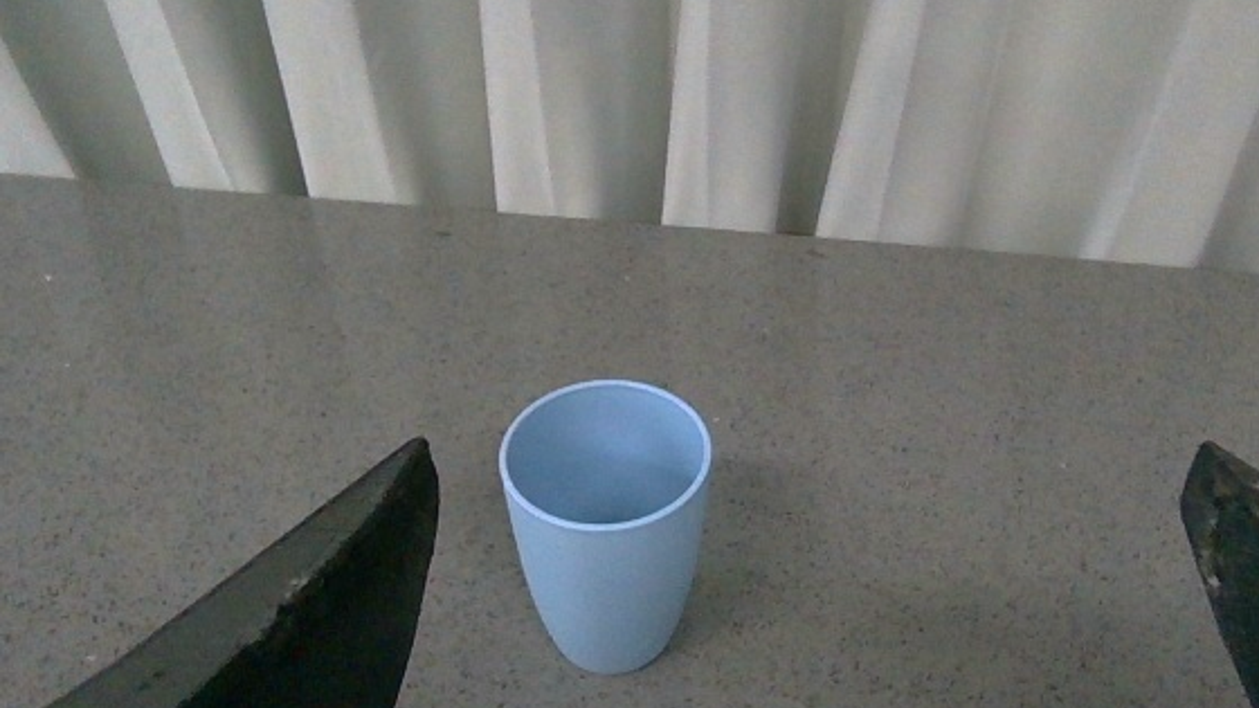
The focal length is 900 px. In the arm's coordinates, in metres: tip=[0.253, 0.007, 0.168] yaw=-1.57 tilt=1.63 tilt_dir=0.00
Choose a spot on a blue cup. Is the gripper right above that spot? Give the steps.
Blue cup: pixel (601, 457)
Spot straight below the gripper: below the image
Error right in the image ≈ -0.053 m
Error up in the image ≈ 0.228 m
Image right, in the arm's axes = (cos(yaw), sin(yaw)) = (cos(-1.57), sin(-1.57)) = (0.001, -1.000)
Image up, in the arm's axes = (-sin(yaw), cos(yaw)) = (1.000, 0.001)
Move = error right * image right + error up * image up = -0.053 * (0.001, -1.000) + 0.228 * (1.000, 0.001) = (0.228, 0.053) m
New position = tip + move = (0.253, 0.007) + (0.228, 0.053) = (0.481, 0.060) m
Length of the move = sqrt(0.228^2 + 0.053^2) = 0.234 m
Lined up (within 0.02 m)? 0.234 >= 0.02, so no
